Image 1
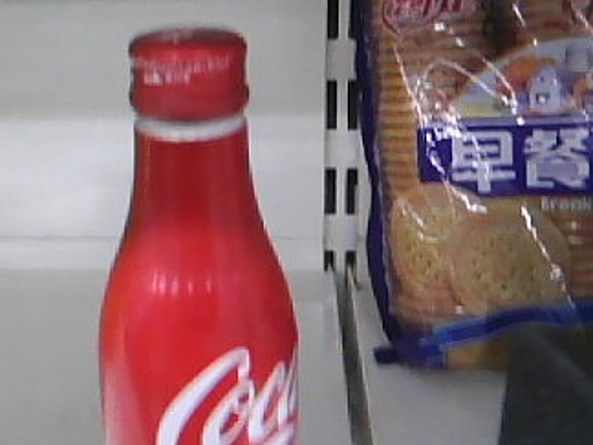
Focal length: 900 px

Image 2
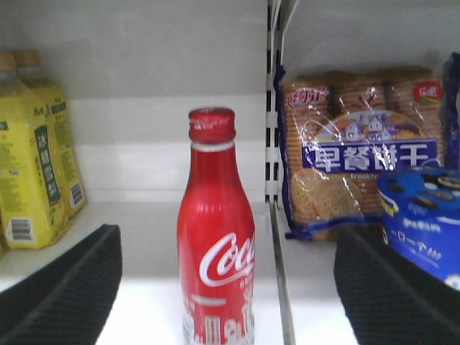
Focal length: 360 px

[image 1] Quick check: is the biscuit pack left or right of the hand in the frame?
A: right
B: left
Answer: A
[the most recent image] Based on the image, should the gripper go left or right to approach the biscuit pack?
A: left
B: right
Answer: B
